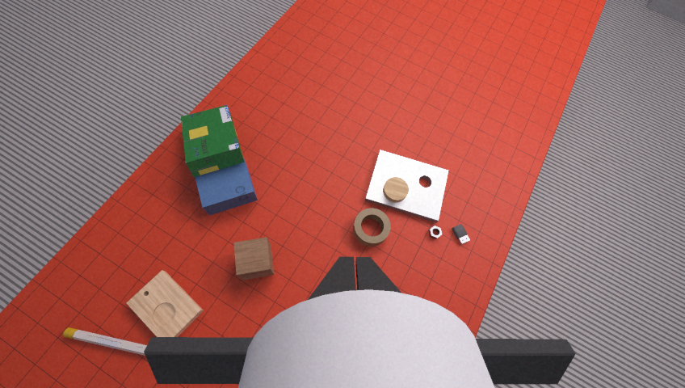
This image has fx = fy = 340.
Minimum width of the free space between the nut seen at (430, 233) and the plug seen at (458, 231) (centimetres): 1.8 centimetres
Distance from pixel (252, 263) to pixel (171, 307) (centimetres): 11.7 centimetres
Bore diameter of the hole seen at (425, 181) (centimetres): 2.0 centimetres
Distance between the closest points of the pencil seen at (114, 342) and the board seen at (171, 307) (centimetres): 0.8 centimetres
